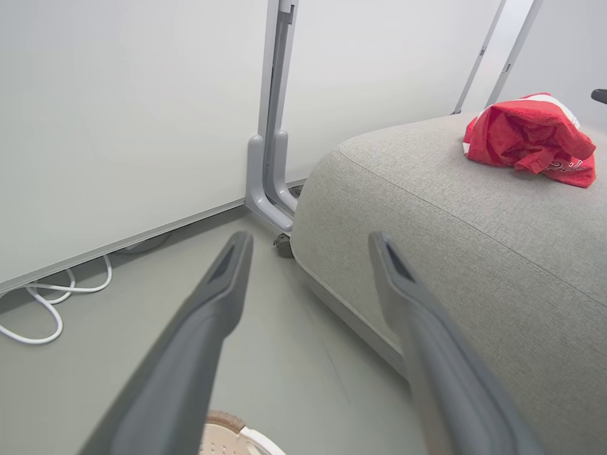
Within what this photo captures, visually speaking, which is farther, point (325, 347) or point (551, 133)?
point (325, 347)

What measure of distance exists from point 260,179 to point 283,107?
0.598 feet

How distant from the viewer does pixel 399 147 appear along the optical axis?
466 mm

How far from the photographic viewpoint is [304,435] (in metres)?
0.46

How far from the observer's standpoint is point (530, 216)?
0.34 meters

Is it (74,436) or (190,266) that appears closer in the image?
(74,436)

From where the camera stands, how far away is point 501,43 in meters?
1.20

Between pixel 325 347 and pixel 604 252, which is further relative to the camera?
pixel 325 347

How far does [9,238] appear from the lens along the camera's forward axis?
0.48 m

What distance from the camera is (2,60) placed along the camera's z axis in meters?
0.37

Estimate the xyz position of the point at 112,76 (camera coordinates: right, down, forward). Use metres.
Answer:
(-0.283, -0.225, 0.459)

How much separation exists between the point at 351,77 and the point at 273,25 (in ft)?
0.98

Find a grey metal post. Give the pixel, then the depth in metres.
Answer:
(270, 126), 0.736 metres

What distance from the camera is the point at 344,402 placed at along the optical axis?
1.662ft

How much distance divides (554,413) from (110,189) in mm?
699

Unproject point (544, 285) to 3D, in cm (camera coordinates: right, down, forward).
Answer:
(24.9, 6.1, 30.1)

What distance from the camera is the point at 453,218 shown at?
36.2cm

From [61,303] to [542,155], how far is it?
817mm
